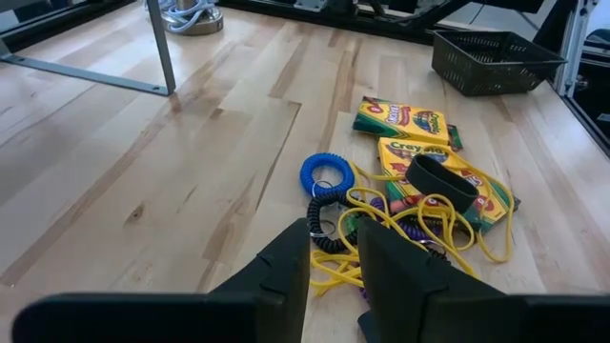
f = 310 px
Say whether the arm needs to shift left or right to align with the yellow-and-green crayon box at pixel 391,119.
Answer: Right
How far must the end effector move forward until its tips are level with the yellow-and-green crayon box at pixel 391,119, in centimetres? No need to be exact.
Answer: 23 centimetres
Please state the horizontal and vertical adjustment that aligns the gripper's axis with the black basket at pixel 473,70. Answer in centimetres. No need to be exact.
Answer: Right by 21 centimetres, then up by 5 centimetres
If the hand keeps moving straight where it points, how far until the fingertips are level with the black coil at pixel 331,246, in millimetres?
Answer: 92 millimetres
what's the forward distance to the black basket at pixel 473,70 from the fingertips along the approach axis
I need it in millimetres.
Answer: 328 millimetres
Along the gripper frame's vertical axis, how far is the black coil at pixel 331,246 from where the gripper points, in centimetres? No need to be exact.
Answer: Down by 7 centimetres
